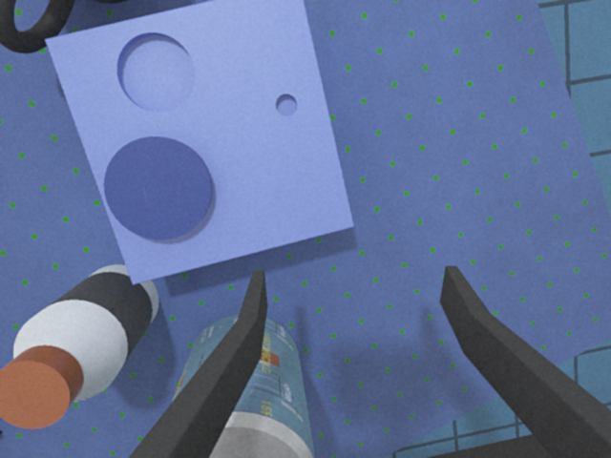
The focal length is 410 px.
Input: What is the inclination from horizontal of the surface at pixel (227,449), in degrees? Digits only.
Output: 0
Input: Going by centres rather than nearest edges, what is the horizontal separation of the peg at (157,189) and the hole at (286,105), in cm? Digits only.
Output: 7.4
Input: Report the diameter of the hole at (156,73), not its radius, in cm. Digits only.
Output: 3.6
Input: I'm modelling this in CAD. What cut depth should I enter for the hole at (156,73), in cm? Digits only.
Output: 0.6
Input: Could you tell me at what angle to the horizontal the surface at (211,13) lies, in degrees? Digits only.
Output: 0
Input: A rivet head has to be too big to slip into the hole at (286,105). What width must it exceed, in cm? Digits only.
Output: 1.1
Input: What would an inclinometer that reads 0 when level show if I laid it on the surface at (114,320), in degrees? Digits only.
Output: 90
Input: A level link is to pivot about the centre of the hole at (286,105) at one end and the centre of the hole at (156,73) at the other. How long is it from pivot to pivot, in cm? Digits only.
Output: 6.3
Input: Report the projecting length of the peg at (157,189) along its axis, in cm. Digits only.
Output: 0.8
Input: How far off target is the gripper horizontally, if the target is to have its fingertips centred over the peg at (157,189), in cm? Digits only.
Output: 9.2
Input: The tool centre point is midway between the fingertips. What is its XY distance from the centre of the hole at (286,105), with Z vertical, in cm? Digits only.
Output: 7.8
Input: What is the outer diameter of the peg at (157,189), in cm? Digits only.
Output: 4.9
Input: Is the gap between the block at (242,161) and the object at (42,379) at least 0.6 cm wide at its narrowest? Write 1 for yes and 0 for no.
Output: 1
